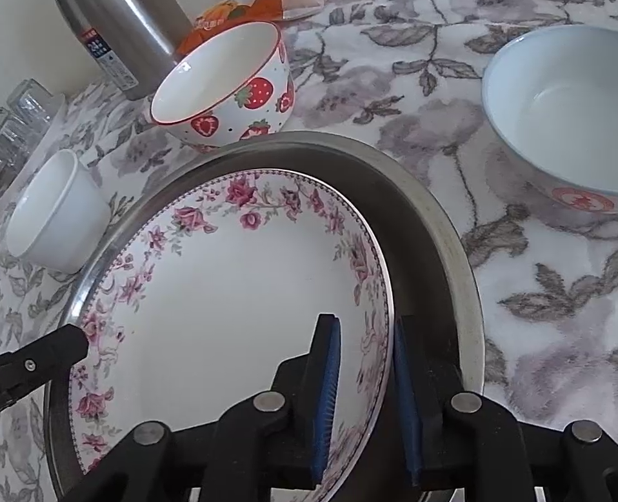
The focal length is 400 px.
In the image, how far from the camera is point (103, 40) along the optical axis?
36.4cm

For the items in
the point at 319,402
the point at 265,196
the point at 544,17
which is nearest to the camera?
the point at 319,402

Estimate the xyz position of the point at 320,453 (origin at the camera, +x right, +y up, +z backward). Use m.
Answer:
(0.001, -0.043, -0.076)

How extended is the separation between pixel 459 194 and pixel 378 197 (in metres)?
0.07

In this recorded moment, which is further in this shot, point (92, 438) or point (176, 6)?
point (176, 6)

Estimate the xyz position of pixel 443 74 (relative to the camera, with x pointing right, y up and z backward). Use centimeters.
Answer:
(9.1, 12.1, -24.2)

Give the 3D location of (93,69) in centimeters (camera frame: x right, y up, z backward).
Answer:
(-40.7, 31.7, -59.5)

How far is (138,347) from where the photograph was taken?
205 millimetres

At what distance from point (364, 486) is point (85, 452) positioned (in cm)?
14.4

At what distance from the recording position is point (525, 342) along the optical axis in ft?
0.49

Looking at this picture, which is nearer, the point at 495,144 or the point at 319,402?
the point at 319,402

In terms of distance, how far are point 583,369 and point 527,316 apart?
0.04 meters

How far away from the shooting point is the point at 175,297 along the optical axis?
21.2 cm

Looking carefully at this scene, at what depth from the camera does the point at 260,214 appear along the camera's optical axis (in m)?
0.20

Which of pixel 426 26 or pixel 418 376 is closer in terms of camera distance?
pixel 418 376

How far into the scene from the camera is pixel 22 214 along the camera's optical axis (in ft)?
1.06

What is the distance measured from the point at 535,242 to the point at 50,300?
39.6cm

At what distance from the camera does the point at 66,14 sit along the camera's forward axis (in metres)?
0.34

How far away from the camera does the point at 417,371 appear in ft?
0.30

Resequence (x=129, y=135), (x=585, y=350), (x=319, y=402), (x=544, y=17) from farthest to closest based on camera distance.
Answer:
(x=129, y=135) > (x=544, y=17) > (x=585, y=350) > (x=319, y=402)

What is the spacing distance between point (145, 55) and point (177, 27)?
0.05m

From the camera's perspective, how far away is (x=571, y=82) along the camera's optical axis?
0.16 meters

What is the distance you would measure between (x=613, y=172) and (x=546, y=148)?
3.7 cm
